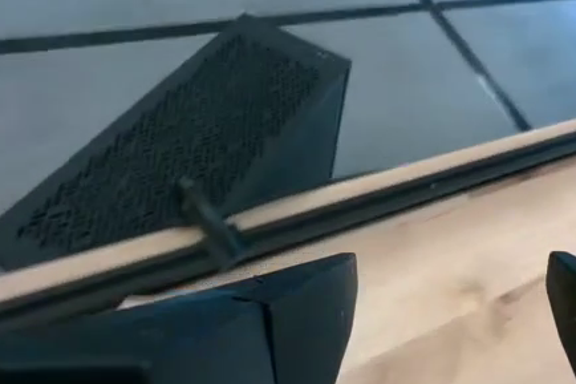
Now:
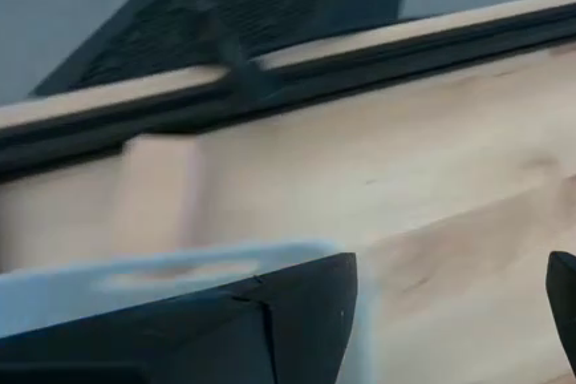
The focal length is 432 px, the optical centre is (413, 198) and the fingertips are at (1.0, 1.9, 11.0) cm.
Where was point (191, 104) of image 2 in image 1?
[175, 264]
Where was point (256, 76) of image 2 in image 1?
[232, 236]
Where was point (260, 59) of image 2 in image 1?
[233, 218]
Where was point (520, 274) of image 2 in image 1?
out of view
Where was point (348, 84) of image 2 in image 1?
[304, 237]
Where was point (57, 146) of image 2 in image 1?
[54, 314]
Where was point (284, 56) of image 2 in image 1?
[253, 215]
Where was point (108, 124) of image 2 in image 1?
[100, 288]
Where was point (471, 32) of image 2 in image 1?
[405, 186]
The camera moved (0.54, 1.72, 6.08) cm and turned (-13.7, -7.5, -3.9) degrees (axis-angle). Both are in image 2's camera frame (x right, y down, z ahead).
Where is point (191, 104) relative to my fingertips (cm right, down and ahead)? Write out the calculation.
Match in image 1: (175, 264)
Lens distortion: small
Without the rotation = (175, 264) rotated by (13.7, 7.5, 3.9) degrees = (245, 146)
Parallax in x = 245 − 191 = 54 px
Pixels from centre = 245 − 413 = -168 px
Depth = (focal length × move right − pixels from centre × move ahead) / parallax = (432 × 0.54 − (-168) × 6.08) / 54 = (233.28 − (-1021.44)) / 54 = 1254.72 / 54 = 23.2 cm
Right of the camera = (x − centre x) × depth / focal length = (191 − 413) × 23.2 / 432 = -11.9 cm
Down from the camera = (y − centre y) × depth / focal length = (104 − 198) × 23.2 / 432 = -5.0 cm
From the fingertips = (right, down, depth) − fingertips = (-11.9, -5.0, 23.2) − (1.0, 1.9, 11.0) = (-12.9, -6.9, 12.2) cm
Between the fingers? no
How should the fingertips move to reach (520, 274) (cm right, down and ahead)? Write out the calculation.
Match in image 1: out of view, so can't triangulate
Estimated depth ≈ 25.2 cm
Right of the camera = (x − centre x) × depth / focal length = (520 − 413) × 25.2 / 432 = 6.2 cm
Down from the camera = (y − centre y) × depth / focal length = (274 − 198) × 25.2 / 432 = 4.4 cm
From the fingertips = (right, down, depth) − fingertips = (6.2, 4.4, 25.2) − (1.0, 1.9, 11.0) = (5.2, 2.5, 14.2) cm
Between the fingers? no
